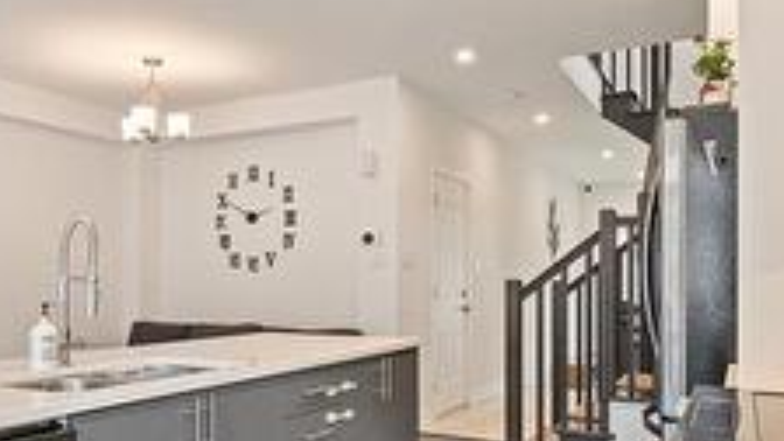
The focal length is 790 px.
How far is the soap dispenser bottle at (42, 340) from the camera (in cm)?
231.6
